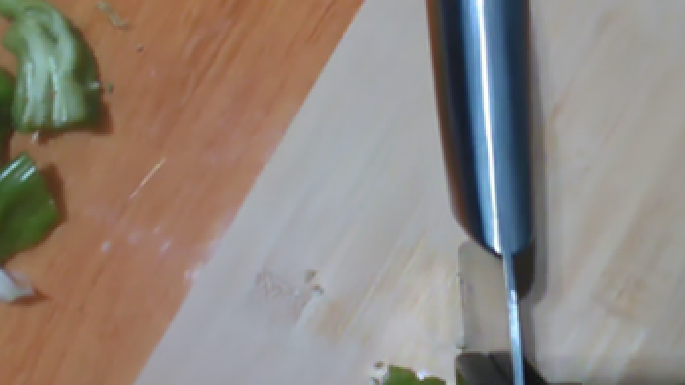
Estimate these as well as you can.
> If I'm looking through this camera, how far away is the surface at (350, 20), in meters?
0.317 meters, roughly.
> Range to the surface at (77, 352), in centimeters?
Roughly 30.8 centimeters.
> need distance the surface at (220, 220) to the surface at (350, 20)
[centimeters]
Somewhere around 8.5 centimeters.
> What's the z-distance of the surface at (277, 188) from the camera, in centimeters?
Approximately 29.3 centimeters.
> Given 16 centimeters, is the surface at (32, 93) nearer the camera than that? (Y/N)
N.
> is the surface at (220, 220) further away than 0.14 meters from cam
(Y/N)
Y.
